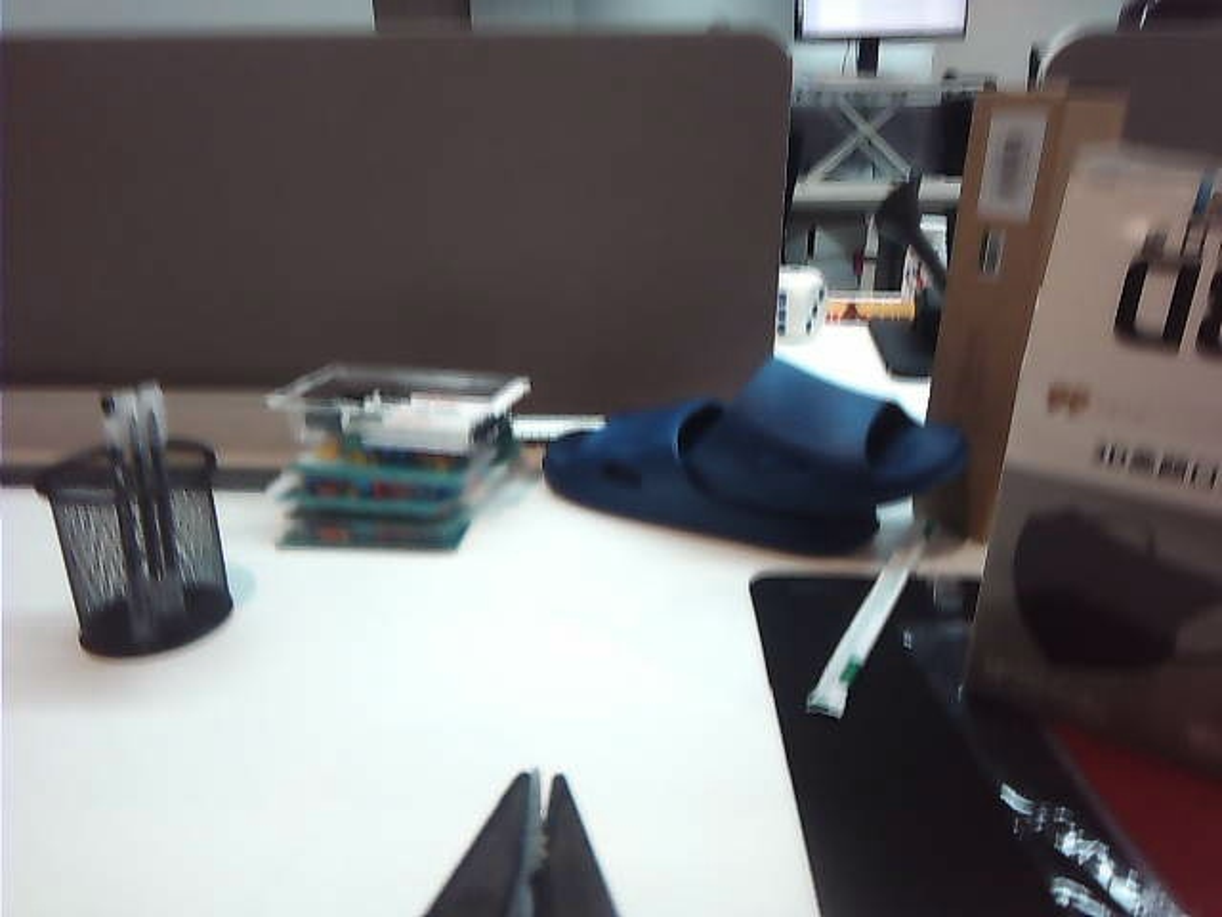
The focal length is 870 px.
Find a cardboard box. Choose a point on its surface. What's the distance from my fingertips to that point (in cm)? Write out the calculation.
Where the fingertips would meet: at (540, 793), depth ≈ 9.6 cm
Cardboard box: at (1096, 631), depth ≈ 40.1 cm
Ahead = object depth - fingertip depth = 40.1 - 9.6 = 30.5 cm
Right of the fingertips ≈ 22.7 cm
Down from the fingertips ≈ 4.4 cm
Straight-line distance = sqrt(ahead^2 + right^2 + down^2) = sqrt(30.5^2 + 22.7^2 + 4.4^2) = 38.3 cm
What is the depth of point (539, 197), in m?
0.74
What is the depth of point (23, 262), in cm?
77.7
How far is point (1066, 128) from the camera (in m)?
0.53
